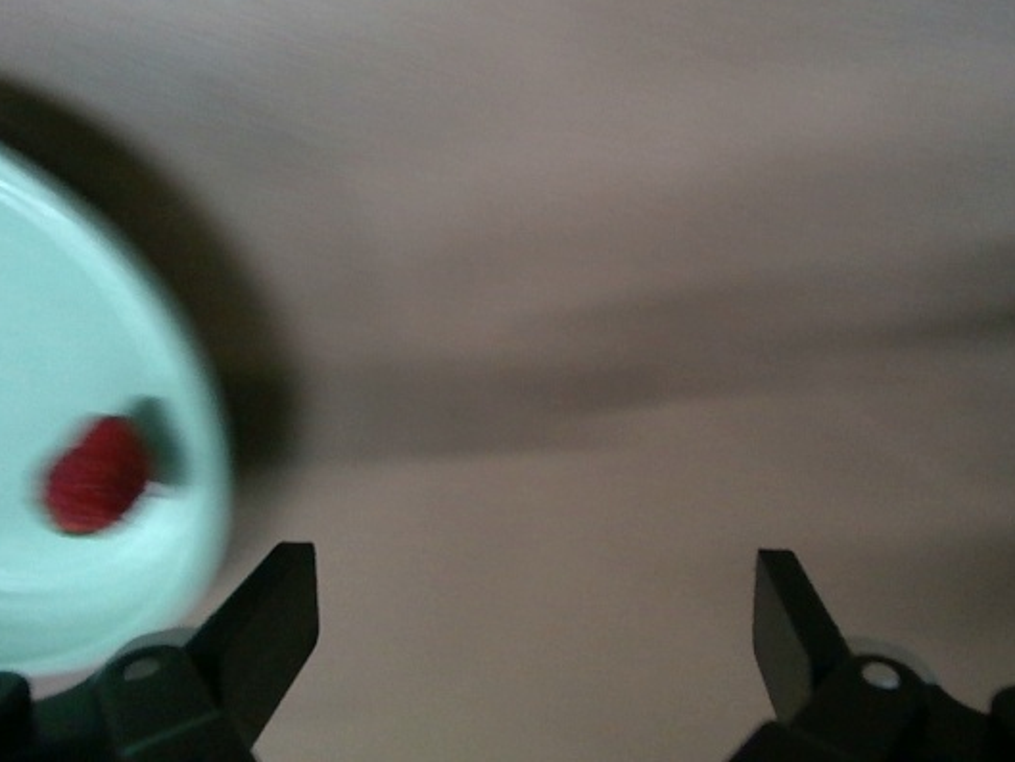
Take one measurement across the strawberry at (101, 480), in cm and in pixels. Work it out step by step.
True size ≈ 2.4 cm
Opposite edges: (69, 450), (129, 506)
Size in the image = √((129 − 69)² + (506 − 450)²) = 82 px
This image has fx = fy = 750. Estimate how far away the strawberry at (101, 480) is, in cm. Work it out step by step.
Depth = focal length × true size / size in the image = 750 × 2.4 / 82 = 22.0 cm
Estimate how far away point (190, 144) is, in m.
0.203
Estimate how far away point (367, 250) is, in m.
0.214
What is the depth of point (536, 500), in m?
0.245
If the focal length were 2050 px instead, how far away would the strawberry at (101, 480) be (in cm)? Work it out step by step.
Depth = focal length × true size / size in the image = 2050 × 2.4 / 82 = 60.0 cm
